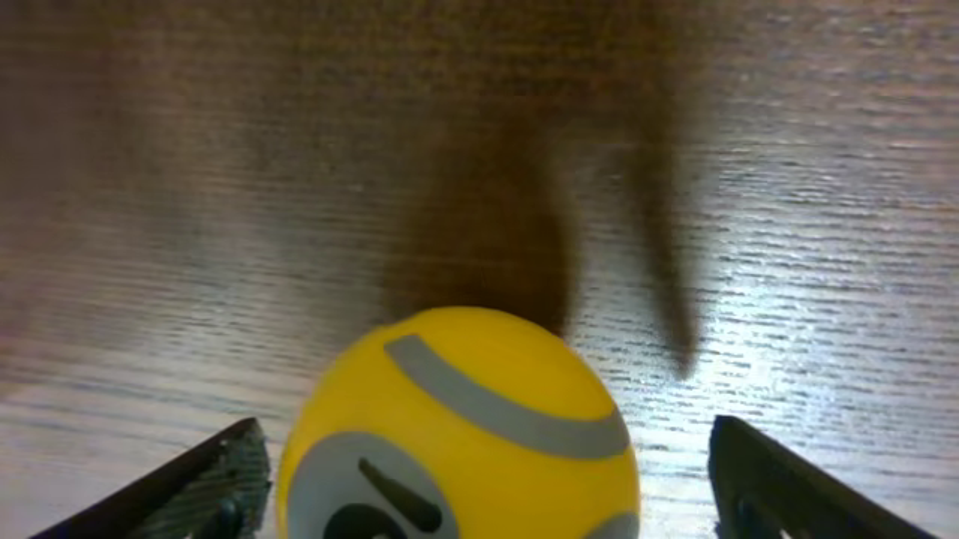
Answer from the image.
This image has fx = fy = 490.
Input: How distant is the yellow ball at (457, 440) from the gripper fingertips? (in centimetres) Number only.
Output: 3.4
